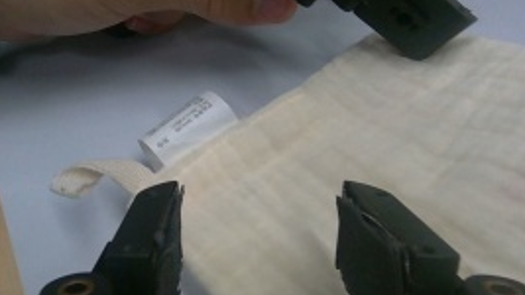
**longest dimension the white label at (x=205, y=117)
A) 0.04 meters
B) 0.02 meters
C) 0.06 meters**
A

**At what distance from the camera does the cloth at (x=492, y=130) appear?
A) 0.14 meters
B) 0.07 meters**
A

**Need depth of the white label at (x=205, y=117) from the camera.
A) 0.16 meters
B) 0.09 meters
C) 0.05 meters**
A

